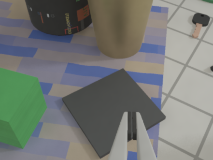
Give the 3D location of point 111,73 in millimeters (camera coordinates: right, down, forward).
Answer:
(5, -7, 276)

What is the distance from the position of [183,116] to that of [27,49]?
0.557ft

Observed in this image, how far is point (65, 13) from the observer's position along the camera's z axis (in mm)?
283

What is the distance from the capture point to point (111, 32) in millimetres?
257

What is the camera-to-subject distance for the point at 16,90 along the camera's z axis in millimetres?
213

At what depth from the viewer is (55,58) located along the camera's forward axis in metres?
0.29

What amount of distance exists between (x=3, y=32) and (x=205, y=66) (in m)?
0.22

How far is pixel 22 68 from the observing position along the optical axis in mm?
281

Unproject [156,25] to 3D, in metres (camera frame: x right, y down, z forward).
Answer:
(0.057, -0.062, 0.319)

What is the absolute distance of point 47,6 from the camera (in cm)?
27.7

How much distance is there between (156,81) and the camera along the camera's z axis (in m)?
0.27

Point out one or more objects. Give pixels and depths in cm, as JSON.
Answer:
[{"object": "tile", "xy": [109, 108], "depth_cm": 24.5}, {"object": "key", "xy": [199, 22], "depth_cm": 31.7}, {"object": "block", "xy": [6, 106], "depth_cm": 20.4}, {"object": "cup", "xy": [120, 1], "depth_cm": 22.4}]

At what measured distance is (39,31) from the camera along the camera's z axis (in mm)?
315
